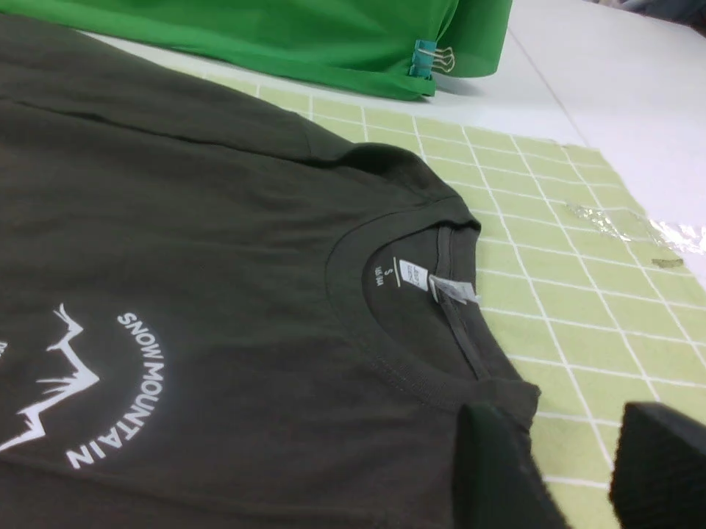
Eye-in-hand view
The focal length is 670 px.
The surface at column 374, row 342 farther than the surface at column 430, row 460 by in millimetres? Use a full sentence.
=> The extra depth of the surface at column 374, row 342 over the surface at column 430, row 460 is 51 millimetres.
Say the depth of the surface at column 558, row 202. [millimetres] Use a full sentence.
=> The surface at column 558, row 202 is at a depth of 517 millimetres.
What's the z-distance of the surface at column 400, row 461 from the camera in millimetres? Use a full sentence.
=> The surface at column 400, row 461 sits 285 millimetres from the camera.
